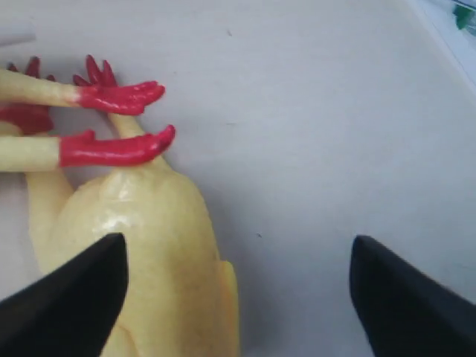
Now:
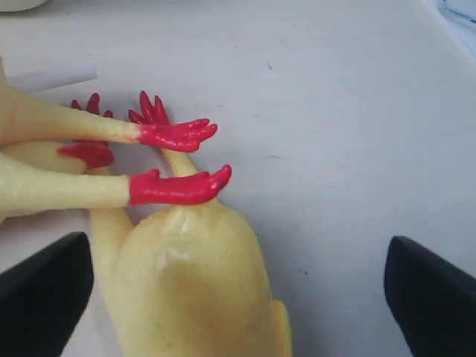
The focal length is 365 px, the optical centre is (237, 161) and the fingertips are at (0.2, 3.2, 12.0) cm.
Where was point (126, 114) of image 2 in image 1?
[70, 79]
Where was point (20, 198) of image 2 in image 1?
out of view
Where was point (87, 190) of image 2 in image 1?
[11, 150]
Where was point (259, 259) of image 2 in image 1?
[205, 220]
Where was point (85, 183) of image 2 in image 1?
[9, 143]
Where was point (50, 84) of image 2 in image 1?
out of view
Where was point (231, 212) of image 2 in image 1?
[178, 175]
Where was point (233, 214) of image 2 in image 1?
[180, 177]
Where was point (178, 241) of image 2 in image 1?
[116, 203]
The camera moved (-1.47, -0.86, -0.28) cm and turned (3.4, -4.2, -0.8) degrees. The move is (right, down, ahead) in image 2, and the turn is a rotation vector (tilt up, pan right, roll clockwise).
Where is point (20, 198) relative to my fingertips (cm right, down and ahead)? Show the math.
In image 1: out of view, so can't triangulate
Depth ≈ 14.8 cm
Right of the camera = (x - centre x) · depth / focal length = (20 - 237) · 14.8 / 365 = -8.8 cm
Down from the camera = (y - centre y) · depth / focal length = (198 - 161) · 14.8 / 365 = 1.5 cm
Offset = (right, down, depth) - fingertips = (-8.8, 1.5, 14.8) - (0.2, 3.2, 12.0) = (-9.0, -1.7, 2.8) cm
Between the fingers? no
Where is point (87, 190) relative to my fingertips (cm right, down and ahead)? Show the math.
In image 1: (11, 150)
Lens distortion: small
Without the rotation = (11, 150) rotated by (-3.4, 4.2, 0.8) degrees = (47, 169)
Parallax in x = 47 - 87 = -40 px
Pixels from centre = 47 - 237 = -190 px
Depth = (focal length · move right - pixels from centre · move ahead) / parallax = (365 · (-1.47) - (-190) · (-0.28)) / (-40) = (-536.55 - 53.2) / (-40) = -589.75 / (-40) = 14.7 cm
Right of the camera = (x - centre x) · depth / focal length = (87 - 237) · 14.7 / 365 = -6.0 cm
Down from the camera = (y - centre y) · depth / focal length = (190 - 161) · 14.7 / 365 = 1.2 cm
Offset = (right, down, depth) - fingertips = (-6.0, 1.2, 14.7) - (0.2, 3.2, 12.0) = (-6.2, -2.0, 2.7) cm
Between the fingers? no
